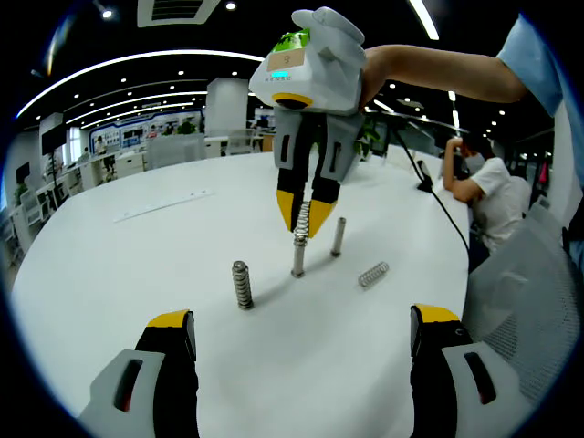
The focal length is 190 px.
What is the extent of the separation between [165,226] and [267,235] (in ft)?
0.696

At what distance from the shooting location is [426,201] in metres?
0.601

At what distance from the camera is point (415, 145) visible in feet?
15.556

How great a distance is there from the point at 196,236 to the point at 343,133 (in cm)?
28.1

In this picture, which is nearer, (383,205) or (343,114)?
(343,114)

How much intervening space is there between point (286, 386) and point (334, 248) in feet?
0.672

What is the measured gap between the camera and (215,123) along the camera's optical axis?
4331 millimetres

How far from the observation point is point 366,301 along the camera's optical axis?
0.209 metres

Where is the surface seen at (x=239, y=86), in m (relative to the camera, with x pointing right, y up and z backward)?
(-1.680, 3.769, -4.243)

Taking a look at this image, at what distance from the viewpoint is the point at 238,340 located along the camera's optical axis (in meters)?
0.153

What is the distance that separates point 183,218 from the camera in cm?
35.3

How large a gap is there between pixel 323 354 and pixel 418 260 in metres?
0.234

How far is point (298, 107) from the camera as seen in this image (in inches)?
4.75

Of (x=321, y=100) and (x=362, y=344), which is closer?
(x=321, y=100)

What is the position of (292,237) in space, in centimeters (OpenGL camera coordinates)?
(-1.3, -2.7, -32.6)

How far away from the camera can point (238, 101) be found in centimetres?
444.7

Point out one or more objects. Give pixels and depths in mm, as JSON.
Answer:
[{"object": "white power strip", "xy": [162, 205], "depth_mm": 397}, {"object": "loose spring", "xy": [371, 273], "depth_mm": 241}]

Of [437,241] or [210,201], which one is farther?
[210,201]
